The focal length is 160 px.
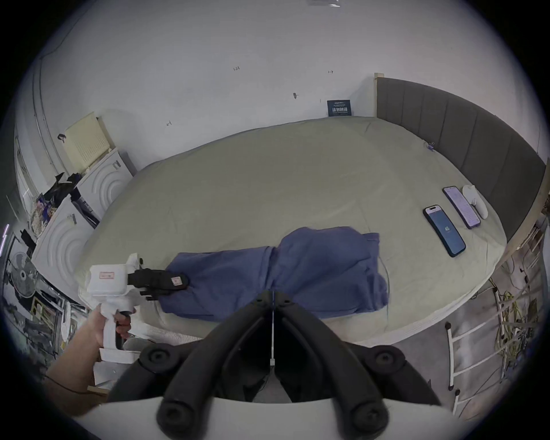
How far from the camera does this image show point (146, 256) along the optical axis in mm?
395

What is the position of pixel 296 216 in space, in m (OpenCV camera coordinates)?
(0.052, -0.010, 0.387)

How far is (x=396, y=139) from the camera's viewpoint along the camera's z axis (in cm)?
54.7

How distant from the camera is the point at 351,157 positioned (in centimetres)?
51.7

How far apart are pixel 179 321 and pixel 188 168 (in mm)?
776

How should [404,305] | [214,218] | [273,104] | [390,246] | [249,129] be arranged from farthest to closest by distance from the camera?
[249,129] > [273,104] > [214,218] > [390,246] > [404,305]

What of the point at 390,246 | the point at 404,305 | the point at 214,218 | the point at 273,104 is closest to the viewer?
the point at 404,305

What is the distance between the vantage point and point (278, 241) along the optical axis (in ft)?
1.139

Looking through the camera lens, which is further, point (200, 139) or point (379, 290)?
point (200, 139)

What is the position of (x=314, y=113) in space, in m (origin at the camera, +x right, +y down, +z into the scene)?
(0.285, -0.768, 0.982)

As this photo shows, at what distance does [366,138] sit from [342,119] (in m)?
0.371

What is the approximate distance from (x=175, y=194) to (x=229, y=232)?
1.301ft

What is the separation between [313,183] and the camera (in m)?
0.457

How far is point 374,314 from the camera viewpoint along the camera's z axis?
21.3 cm

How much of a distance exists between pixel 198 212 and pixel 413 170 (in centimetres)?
72.7

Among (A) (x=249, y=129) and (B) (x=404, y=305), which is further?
(A) (x=249, y=129)

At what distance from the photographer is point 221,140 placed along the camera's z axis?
1.016 m

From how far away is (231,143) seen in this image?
2.922 ft

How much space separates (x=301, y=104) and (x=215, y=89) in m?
0.607

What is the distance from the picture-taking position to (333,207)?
382 millimetres

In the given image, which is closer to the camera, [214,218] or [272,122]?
[214,218]

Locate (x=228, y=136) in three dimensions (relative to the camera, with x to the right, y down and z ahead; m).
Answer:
(-0.335, -0.602, 1.047)

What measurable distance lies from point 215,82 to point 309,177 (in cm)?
100.5
